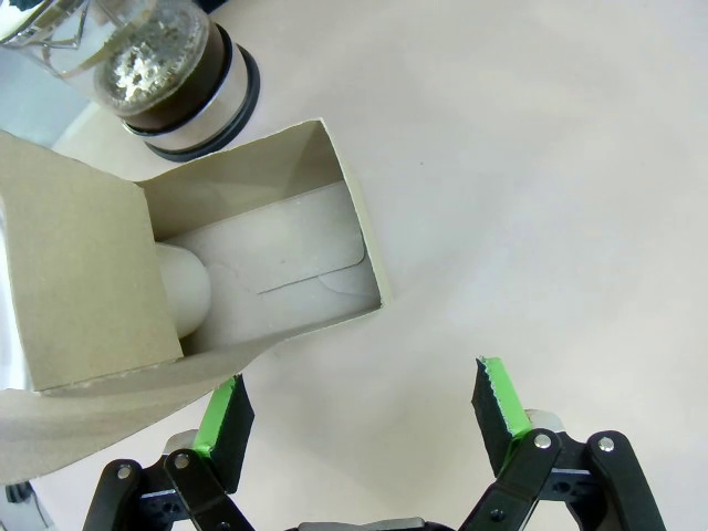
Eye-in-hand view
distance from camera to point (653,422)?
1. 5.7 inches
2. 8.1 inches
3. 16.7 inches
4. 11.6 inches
2
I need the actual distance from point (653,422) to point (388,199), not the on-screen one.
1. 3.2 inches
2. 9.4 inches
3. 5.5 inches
2
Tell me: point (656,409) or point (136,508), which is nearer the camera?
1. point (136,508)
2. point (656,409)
1
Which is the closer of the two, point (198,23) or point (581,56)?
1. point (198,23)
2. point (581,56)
1
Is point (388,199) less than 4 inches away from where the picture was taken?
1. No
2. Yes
1
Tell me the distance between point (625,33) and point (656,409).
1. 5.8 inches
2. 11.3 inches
2
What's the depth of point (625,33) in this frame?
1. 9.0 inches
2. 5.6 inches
1
